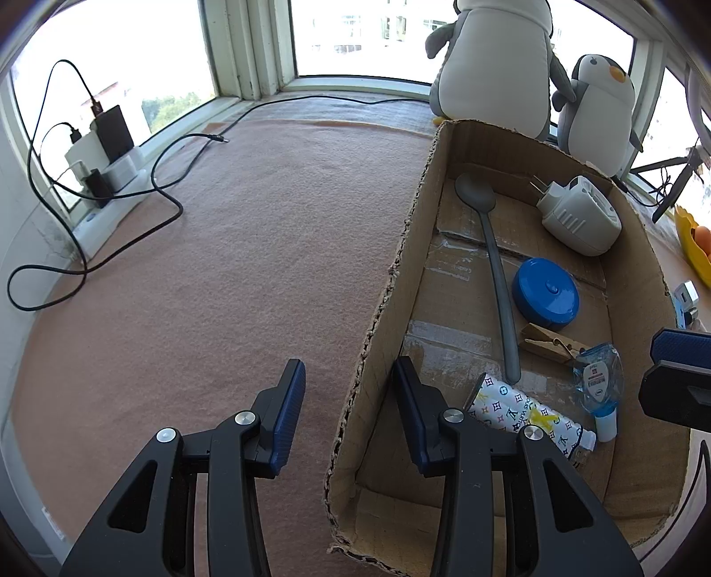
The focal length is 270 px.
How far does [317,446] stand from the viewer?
0.112m

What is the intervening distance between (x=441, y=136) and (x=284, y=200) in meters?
0.130

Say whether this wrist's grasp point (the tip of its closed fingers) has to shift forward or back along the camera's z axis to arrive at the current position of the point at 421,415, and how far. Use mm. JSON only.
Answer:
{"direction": "back", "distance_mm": 51}

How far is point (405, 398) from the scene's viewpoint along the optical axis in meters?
0.094

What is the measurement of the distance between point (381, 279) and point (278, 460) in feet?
0.389

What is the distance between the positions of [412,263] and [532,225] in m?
0.143

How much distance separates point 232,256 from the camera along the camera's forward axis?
0.178 m

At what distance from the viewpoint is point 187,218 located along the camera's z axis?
20.6 centimetres

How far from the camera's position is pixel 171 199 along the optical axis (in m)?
0.216

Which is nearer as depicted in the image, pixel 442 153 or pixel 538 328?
pixel 538 328

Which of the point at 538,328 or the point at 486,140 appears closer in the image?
the point at 538,328

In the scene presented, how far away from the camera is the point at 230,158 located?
0.263 metres

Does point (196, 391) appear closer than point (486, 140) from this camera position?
Yes

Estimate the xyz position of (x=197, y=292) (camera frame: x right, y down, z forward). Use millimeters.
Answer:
(-102, -2, 161)

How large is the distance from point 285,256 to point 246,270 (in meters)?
0.028

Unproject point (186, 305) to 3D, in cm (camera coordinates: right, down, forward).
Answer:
(-10.7, 0.6, 15.6)

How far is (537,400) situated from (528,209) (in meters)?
0.165

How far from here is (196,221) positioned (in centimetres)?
20.2

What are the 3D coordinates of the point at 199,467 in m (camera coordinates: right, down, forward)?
(-0.045, 0.051, 0.061)

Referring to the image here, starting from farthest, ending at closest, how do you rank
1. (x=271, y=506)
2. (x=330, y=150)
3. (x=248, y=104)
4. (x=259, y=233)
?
(x=248, y=104)
(x=330, y=150)
(x=259, y=233)
(x=271, y=506)

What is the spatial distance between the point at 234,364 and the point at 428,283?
119mm

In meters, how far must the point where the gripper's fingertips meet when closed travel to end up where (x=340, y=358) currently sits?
0.008

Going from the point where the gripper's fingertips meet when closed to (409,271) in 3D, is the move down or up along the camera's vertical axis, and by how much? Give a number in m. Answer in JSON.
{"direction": "up", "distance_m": 0.045}

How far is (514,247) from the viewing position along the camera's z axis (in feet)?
0.550

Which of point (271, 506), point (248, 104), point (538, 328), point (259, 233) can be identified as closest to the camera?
point (271, 506)

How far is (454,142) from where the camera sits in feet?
0.623

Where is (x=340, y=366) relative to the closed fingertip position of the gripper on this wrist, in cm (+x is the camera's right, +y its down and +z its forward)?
(-0.5, 0.1, 0.4)
